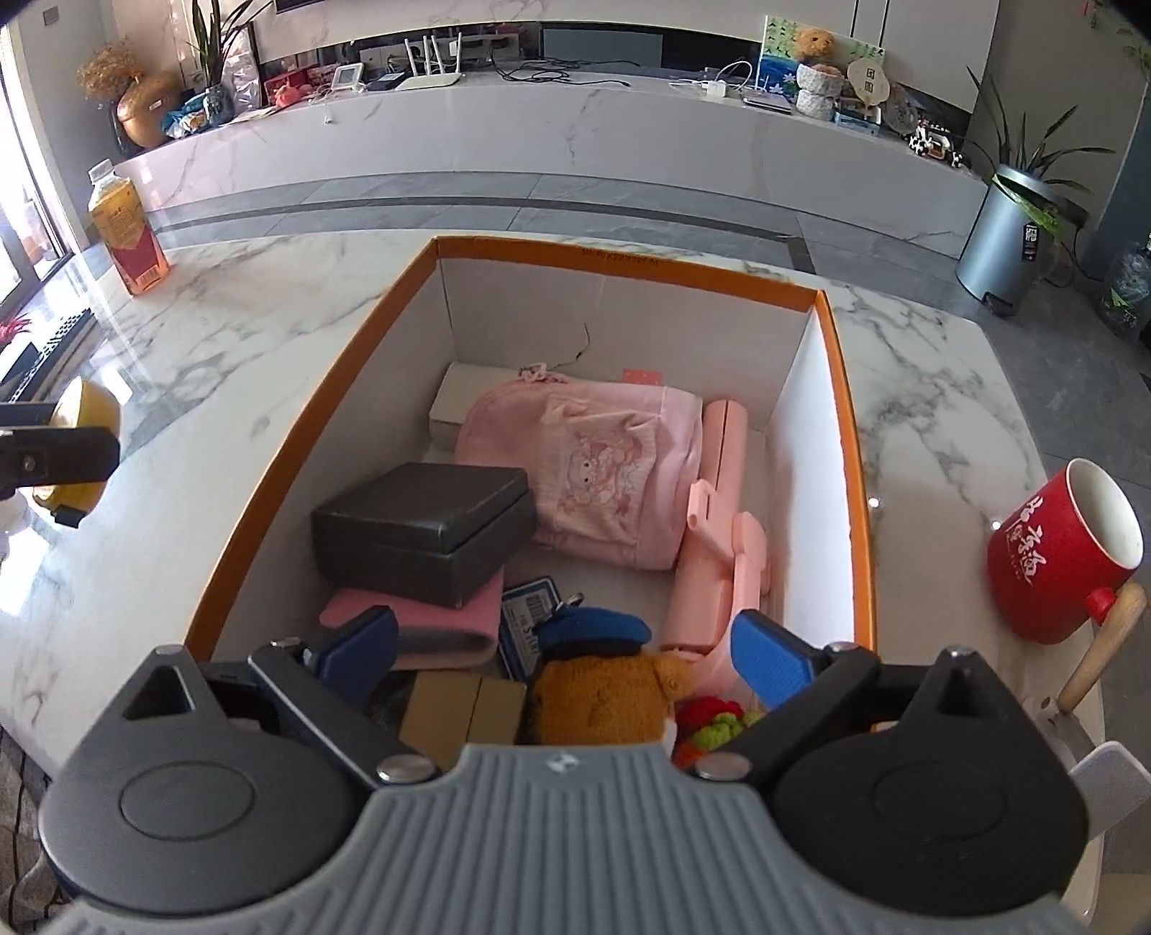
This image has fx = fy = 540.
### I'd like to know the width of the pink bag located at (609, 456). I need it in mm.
83 millimetres

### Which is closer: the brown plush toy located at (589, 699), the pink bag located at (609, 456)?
The brown plush toy

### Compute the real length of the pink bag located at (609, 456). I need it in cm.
11.8 centimetres

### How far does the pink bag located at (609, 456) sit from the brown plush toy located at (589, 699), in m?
0.115 metres

